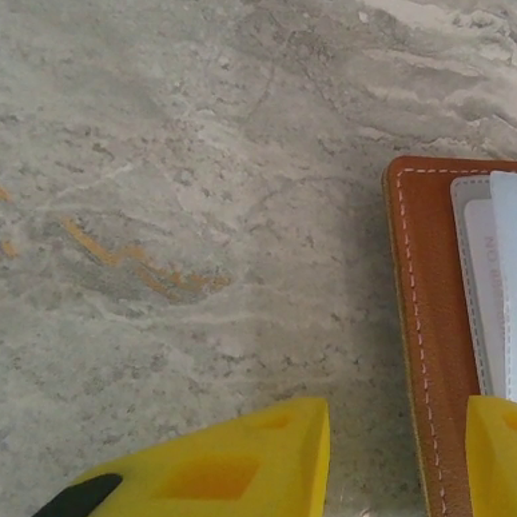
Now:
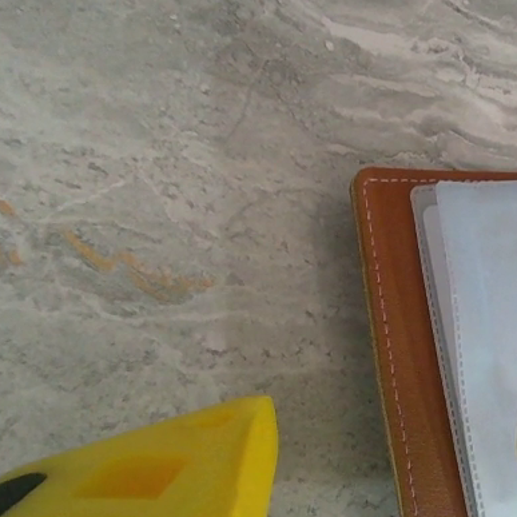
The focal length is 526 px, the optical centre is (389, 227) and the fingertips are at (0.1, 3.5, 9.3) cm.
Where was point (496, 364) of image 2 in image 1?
out of view
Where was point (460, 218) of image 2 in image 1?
[506, 213]
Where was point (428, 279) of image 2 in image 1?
[468, 283]
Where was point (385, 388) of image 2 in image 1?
[417, 401]
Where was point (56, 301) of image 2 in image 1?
[55, 299]
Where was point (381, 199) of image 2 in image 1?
[417, 192]
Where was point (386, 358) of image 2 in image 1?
[419, 370]
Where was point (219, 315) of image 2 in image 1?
[236, 318]
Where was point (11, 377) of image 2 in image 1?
[3, 384]
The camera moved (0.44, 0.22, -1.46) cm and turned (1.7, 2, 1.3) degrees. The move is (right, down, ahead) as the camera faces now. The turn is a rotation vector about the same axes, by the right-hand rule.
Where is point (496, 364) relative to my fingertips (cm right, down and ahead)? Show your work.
Match in image 1: out of view, so can't triangulate
Depth by eye ≈ 13.6 cm
Right of the camera = (x − centre x) × depth / focal length = (496 − 389) × 13.6 / 526 = 2.8 cm
Down from the camera = (y − centre y) × depth / focal length = (364 − 227) × 13.6 / 526 = 3.5 cm
Offset = (right, down, depth) − fingertips = (2.8, 3.5, 13.6) − (0.1, 3.5, 9.3) = (2.7, 0.0, 4.3) cm
Between the fingers? no
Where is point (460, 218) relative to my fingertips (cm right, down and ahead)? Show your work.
Match in image 1: (506, 213)
Lens distortion: small
Without the rotation = (506, 213) rotated by (-1.7, -2, -1.3) degrees = (487, 226)
Parallax in x = 487 − 460 = 27 px
Pixels from centre = 487 − 389 = 98 px
Depth = (focal length × move right − pixels from centre × move ahead) / parallax = (526 × 0.44 − 98 × (-1.46)) / 27 = (231.44 − (-143.08)) / 27 = 374.52 / 27 = 13.9 cm
Right of the camera = (x − centre x) × depth / focal length = (460 − 389) × 13.9 / 526 = 1.9 cm
Down from the camera = (y − centre y) × depth / focal length = (218 − 227) × 13.9 / 526 = -0.2 cm
Offset = (right, down, depth) − fingertips = (1.9, -0.2, 13.9) − (0.1, 3.5, 9.3) = (1.8, -3.7, 4.6) cm
Between the fingers? no
